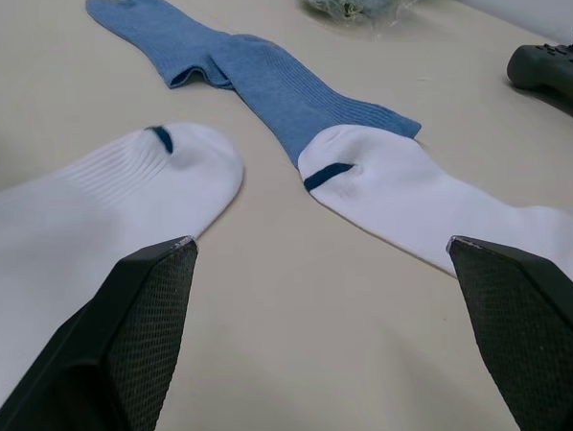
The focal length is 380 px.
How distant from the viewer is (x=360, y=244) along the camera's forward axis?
0.674 feet

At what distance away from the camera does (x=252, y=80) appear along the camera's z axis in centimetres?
29.1

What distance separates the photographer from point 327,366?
0.157 m

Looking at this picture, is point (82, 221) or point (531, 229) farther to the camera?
point (531, 229)

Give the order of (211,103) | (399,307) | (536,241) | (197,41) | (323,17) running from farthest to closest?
1. (323,17)
2. (197,41)
3. (211,103)
4. (536,241)
5. (399,307)

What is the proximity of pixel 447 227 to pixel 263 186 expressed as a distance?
0.367 ft

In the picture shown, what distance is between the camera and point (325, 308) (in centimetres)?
17.5

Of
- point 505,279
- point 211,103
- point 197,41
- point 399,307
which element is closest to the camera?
point 505,279

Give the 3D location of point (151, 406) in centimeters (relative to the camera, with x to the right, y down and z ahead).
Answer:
(-2.6, 3.6, 7.2)

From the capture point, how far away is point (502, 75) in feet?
1.284

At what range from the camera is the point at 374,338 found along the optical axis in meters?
0.168

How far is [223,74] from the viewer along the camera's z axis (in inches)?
11.81

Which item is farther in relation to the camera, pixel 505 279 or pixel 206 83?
pixel 206 83

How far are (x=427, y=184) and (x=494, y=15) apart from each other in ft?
1.509

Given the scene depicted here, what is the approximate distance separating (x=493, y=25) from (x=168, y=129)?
0.492 m

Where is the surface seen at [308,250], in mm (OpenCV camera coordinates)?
(11, 18, 198)

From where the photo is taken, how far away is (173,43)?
12.79 inches

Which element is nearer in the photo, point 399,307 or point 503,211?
point 399,307

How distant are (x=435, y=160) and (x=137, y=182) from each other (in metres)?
0.199

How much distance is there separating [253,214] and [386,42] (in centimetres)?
29.7

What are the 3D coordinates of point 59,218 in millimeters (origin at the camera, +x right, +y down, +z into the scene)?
(-113, 1, 188)

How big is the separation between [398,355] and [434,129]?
0.648 ft

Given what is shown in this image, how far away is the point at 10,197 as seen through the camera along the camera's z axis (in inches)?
7.55
